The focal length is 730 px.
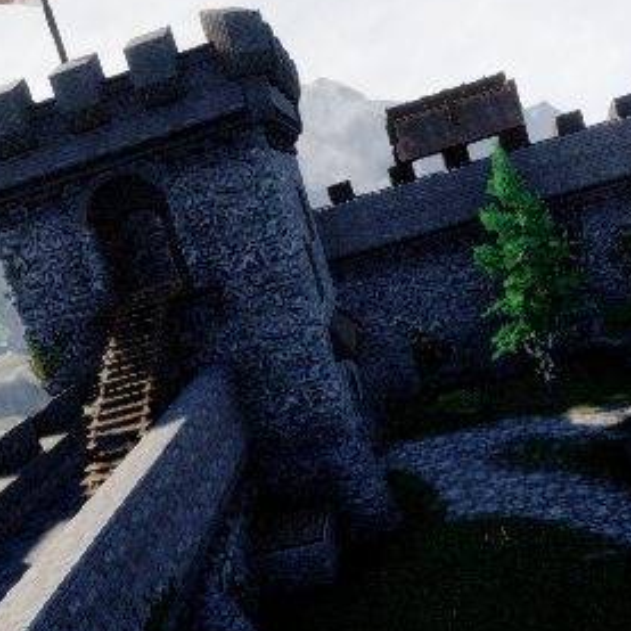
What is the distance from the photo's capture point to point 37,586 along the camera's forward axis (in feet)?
35.4

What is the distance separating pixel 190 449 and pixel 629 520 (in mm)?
12190

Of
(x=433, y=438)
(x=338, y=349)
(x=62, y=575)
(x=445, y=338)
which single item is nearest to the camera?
(x=62, y=575)

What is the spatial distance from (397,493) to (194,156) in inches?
545

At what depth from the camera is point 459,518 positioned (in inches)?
911

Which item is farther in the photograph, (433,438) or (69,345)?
(433,438)

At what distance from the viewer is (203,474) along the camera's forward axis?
18.3 meters

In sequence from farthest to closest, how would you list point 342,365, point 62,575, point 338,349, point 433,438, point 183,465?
1. point 433,438
2. point 342,365
3. point 338,349
4. point 183,465
5. point 62,575

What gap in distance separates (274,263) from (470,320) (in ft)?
55.7

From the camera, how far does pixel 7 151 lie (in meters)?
22.7

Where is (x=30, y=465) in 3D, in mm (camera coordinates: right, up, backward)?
(-7182, -3778, -17842)

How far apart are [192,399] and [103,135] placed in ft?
29.8

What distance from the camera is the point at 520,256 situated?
97.7ft

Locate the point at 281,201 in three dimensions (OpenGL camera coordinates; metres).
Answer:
(-1.17, 3.65, -23.52)

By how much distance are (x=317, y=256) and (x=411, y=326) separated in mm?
9927

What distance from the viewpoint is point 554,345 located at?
37.7 metres

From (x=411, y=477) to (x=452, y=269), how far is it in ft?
43.4

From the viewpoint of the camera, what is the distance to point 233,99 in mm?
22271

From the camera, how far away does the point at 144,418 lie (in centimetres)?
1827

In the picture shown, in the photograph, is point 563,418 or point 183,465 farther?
point 563,418

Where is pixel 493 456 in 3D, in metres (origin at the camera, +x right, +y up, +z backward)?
(6.53, -5.28, -27.43)

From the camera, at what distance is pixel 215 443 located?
65.4ft
